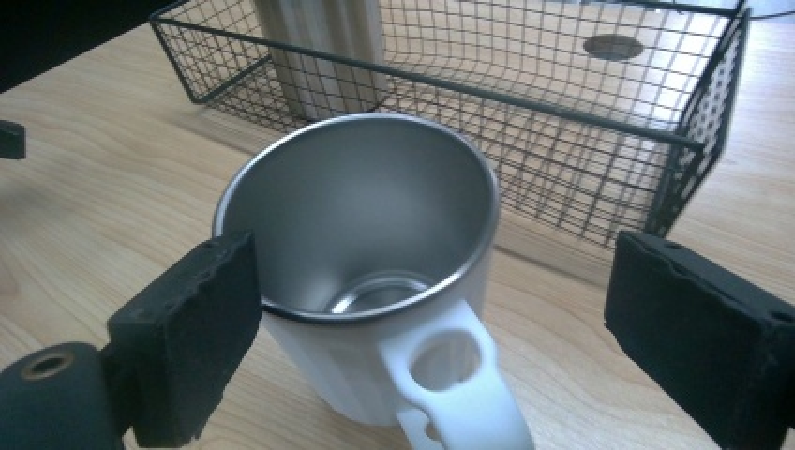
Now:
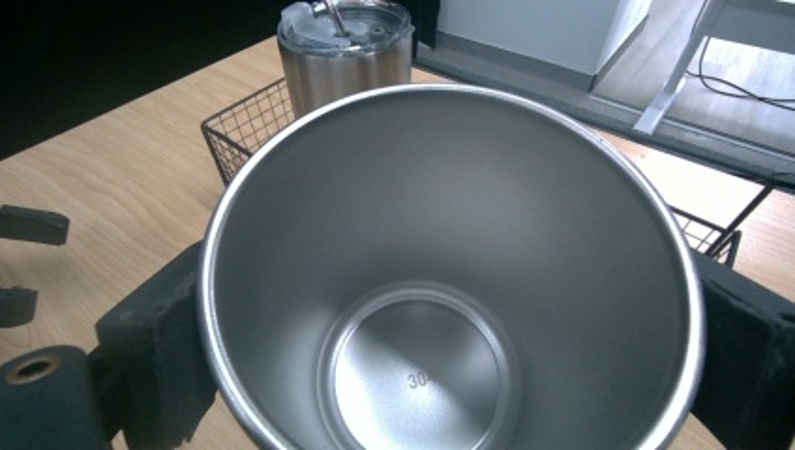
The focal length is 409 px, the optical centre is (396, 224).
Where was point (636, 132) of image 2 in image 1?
hidden
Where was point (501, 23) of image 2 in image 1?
out of view
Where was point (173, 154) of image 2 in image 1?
[133, 87]
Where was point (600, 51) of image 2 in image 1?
out of view
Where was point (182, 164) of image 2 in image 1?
[144, 93]
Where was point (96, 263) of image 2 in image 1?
[58, 187]
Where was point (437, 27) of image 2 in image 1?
out of view
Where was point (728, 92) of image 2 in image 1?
hidden
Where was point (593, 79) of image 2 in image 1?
hidden
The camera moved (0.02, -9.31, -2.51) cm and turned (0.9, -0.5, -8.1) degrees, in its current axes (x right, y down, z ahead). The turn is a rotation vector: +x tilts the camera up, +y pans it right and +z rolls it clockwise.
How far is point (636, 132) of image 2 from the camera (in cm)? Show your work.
Same point in image 1: hidden, so can't triangulate
Depth by eye ≈ 149.1 cm
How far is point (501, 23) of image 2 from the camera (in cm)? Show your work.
Same point in image 1: out of view, so can't triangulate
Depth by eye ≈ 180.5 cm
